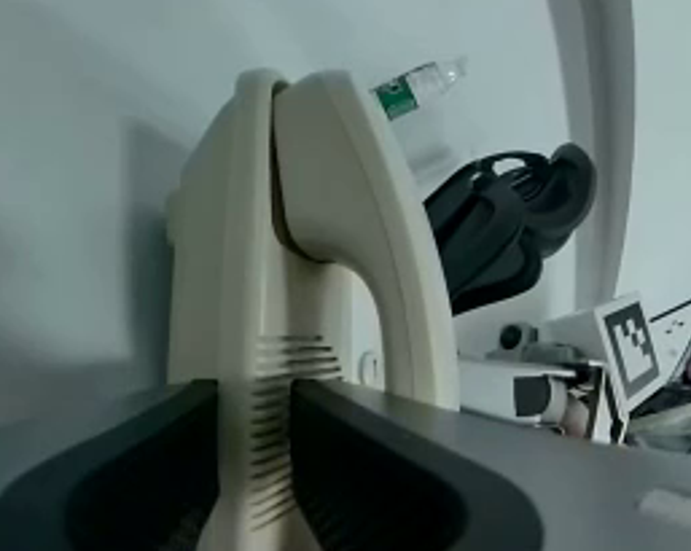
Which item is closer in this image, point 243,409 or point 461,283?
point 243,409

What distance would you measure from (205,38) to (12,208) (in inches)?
9.29

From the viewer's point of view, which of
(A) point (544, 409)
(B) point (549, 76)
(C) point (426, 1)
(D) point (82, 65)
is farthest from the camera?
(B) point (549, 76)

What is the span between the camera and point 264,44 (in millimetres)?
407

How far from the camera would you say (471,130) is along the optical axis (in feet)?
3.934

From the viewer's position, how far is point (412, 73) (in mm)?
640

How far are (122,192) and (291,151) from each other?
8.0 cm

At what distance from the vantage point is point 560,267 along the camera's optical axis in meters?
1.864

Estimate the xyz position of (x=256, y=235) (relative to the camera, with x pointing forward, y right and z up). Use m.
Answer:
(0.118, -0.026, 0.012)

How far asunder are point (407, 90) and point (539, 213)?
0.296m

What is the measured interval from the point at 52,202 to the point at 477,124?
49.67 inches

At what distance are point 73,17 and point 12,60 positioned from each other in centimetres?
5.6

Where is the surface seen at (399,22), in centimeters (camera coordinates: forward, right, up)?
(89.6, 15.7, 61.3)

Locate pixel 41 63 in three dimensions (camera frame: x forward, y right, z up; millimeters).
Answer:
(117, -119, 82)

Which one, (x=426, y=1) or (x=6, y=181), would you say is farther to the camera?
(x=426, y=1)

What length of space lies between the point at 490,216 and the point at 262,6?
0.429 metres

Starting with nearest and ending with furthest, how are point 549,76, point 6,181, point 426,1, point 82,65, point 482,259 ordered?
point 6,181 → point 82,65 → point 482,259 → point 426,1 → point 549,76

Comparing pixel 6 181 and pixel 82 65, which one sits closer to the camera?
pixel 6 181

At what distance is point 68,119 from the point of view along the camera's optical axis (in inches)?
5.02

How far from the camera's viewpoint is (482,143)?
1250mm

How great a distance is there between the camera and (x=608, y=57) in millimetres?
1030

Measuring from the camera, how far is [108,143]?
148mm

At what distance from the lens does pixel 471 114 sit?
115.3cm
